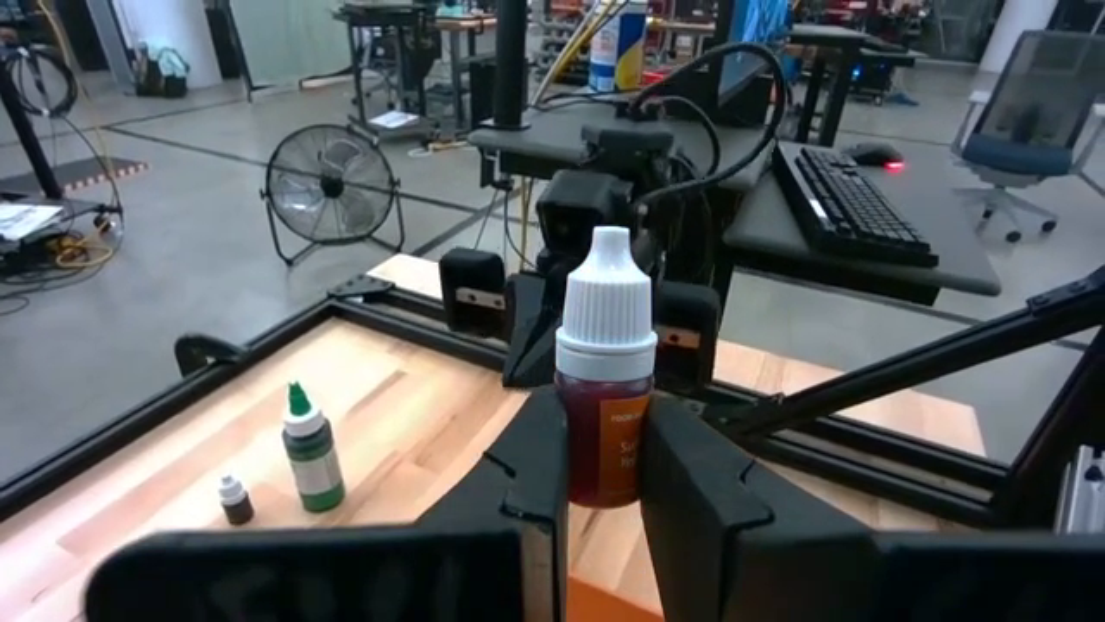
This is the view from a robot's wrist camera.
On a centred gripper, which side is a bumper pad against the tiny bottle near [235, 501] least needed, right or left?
right
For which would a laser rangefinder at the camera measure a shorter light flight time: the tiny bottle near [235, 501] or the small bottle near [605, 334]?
the small bottle
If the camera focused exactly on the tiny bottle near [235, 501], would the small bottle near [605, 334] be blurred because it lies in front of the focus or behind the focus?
in front of the focus
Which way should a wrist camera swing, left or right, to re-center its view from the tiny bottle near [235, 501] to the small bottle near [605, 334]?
right
